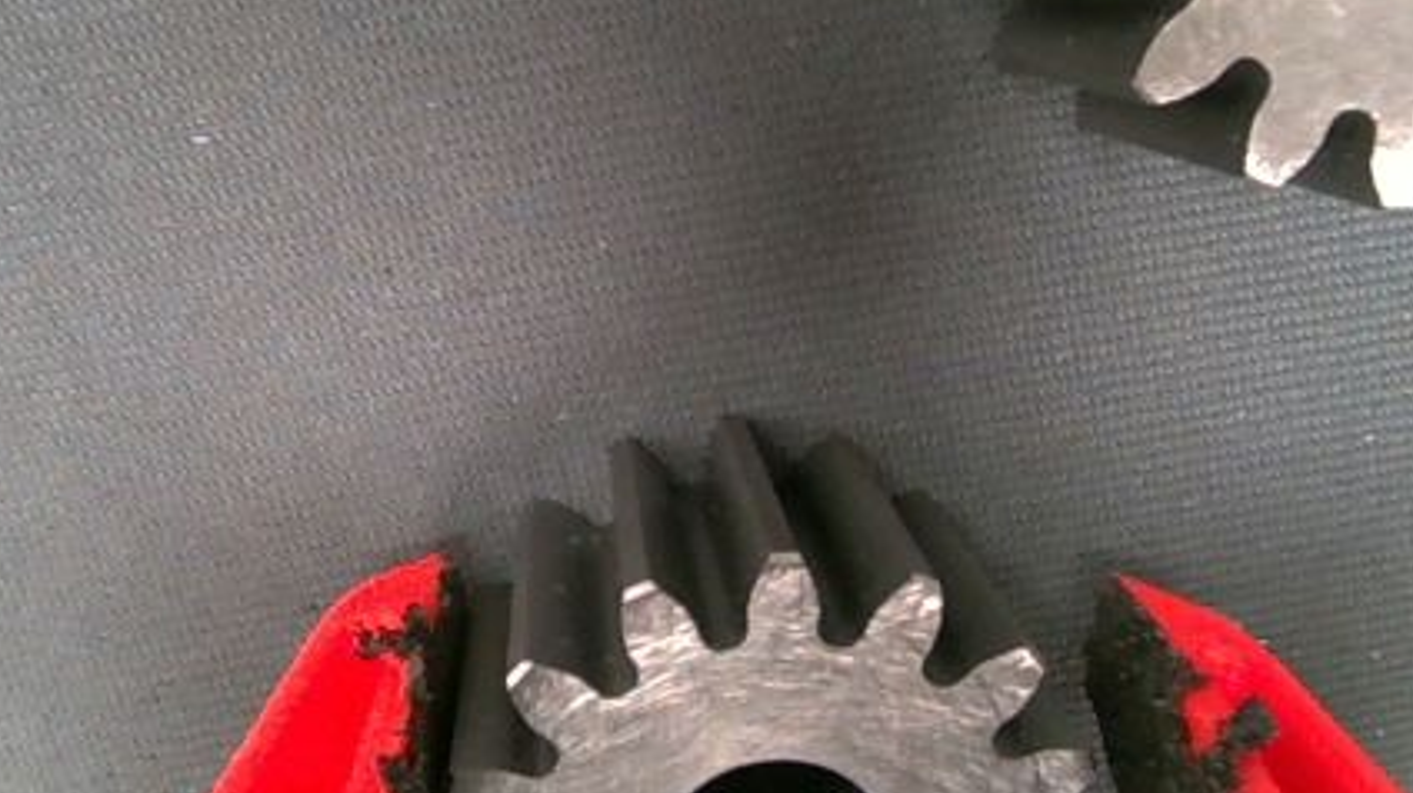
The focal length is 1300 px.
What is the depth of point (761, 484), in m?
0.086
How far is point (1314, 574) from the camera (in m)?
0.105
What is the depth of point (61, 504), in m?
0.096
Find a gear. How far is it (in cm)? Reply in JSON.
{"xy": [741, 694], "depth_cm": 7.7}
